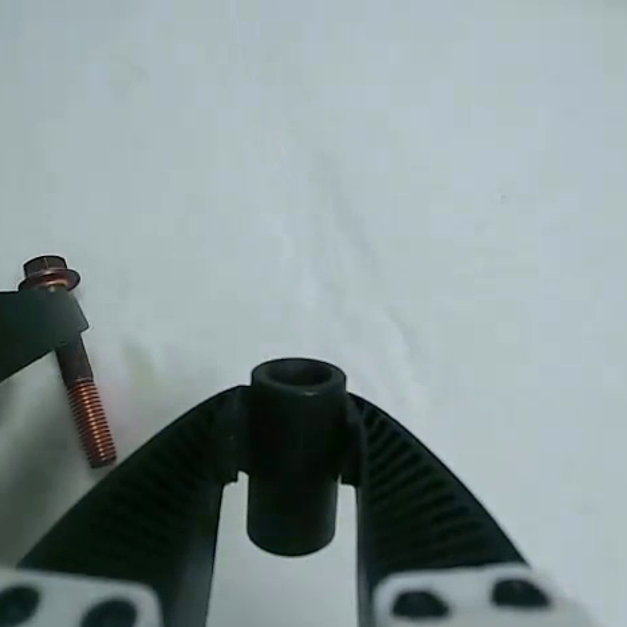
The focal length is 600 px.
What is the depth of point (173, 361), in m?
0.202
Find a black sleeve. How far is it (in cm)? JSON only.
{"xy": [296, 462], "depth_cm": 12.1}
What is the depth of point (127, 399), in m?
0.201
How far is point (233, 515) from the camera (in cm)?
18.9
